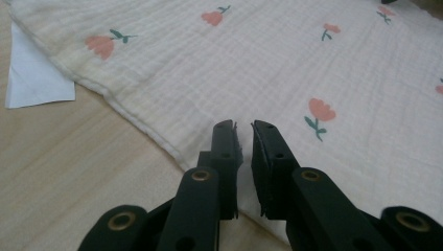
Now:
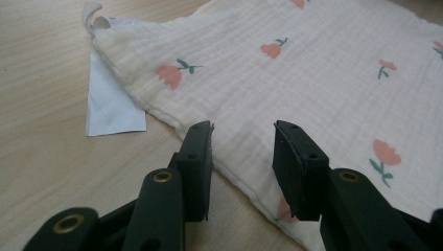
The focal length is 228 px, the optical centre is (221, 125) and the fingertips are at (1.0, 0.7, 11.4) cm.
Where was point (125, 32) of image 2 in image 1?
[48, 2]
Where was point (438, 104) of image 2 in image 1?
[377, 62]
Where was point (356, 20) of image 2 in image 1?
out of view
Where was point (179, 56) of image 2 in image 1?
[112, 27]
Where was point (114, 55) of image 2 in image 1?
[33, 24]
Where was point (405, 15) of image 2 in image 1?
out of view
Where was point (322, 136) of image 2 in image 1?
[256, 98]
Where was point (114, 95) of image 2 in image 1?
[39, 67]
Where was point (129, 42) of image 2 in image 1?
[52, 12]
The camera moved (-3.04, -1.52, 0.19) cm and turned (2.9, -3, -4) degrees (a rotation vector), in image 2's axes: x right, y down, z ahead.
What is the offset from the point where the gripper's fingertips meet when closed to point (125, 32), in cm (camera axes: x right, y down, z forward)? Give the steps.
Same point in image 1: (48, 2)
Lens distortion: small
With the camera's turn undone = (48, 2) rotated by (-2.9, 3, 4) degrees = (78, 10)
Parallax in x = 78 - 125 = -47 px
Pixels from centre = 78 - 221 = -143 px
Depth = (focal length * move right - pixels from centre * move ahead) / parallax = (228 * (-3.04) - (-143) * 0.19) / (-47) = (-693.12 - (-27.17)) / (-47) = -665.95 / (-47) = 14.2 cm
Right of the camera = (x - centre x) * depth / focal length = (125 - 221) * 14.2 / 228 = -6.0 cm
Down from the camera = (y - centre y) * depth / focal length = (32 - 125) * 14.2 / 228 = -5.8 cm
Offset = (right, down, depth) - fingertips = (-6.0, -5.8, 14.2) - (1.0, 0.7, 11.4) = (-7.0, -6.5, 2.8) cm
Between the fingers? no
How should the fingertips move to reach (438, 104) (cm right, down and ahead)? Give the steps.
Same point in image 1: (377, 62)
Lens distortion: small
With the camera's turn undone = (377, 62) rotated by (-2.9, 3, 4) degrees = (397, 84)
Parallax in x = 397 - 438 = -41 px
Pixels from centre = 397 - 221 = 176 px
Depth = (focal length * move right - pixels from centre * move ahead) / parallax = (228 * (-3.04) - 176 * 0.19) / (-41) = (-693.12 - 33.44) / (-41) = -726.56 / (-41) = 17.7 cm
Right of the camera: about 17.0 cm
Down from the camera: about -1.7 cm
Offset = (right, down, depth) - fingertips = (17.0, -1.7, 17.7) - (1.0, 0.7, 11.4) = (16.0, -2.4, 6.3) cm
Between the fingers? no
